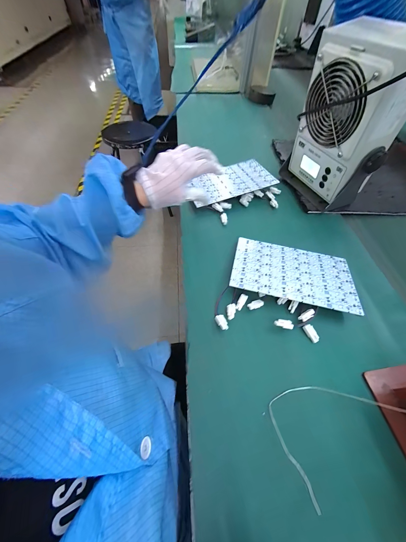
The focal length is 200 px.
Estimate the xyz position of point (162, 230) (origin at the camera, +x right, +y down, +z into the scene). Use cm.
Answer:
(-29.2, -28.5, 145.7)

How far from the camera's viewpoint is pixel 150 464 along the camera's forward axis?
0.737 ft

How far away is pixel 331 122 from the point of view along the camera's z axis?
354 millimetres

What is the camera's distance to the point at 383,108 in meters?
0.294

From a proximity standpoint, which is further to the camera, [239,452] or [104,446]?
[239,452]

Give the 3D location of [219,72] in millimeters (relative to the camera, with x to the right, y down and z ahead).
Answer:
(77, -934, 963)

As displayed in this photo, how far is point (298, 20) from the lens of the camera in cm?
144.6

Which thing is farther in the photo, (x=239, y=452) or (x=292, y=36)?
(x=292, y=36)

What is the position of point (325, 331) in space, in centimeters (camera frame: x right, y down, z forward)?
(18.4, 9.1, 30.9)

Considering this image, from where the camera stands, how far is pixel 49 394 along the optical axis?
14.9 centimetres

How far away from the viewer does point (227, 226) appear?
1.473 feet

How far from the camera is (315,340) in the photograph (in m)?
0.291

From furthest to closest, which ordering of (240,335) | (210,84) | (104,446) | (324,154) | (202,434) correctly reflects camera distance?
(210,84) → (324,154) → (240,335) → (202,434) → (104,446)

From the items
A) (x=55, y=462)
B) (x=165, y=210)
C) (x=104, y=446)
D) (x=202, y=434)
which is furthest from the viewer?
(x=165, y=210)

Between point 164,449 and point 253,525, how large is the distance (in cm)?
11.2

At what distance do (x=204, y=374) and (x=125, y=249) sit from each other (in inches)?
47.47

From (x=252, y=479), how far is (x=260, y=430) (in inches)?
1.85

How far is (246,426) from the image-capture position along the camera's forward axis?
0.868 feet

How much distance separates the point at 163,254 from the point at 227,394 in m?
1.145

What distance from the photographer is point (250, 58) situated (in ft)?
2.611

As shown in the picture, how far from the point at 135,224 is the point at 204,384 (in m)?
0.270

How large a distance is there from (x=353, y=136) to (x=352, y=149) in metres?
0.021

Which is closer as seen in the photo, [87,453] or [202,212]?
[87,453]
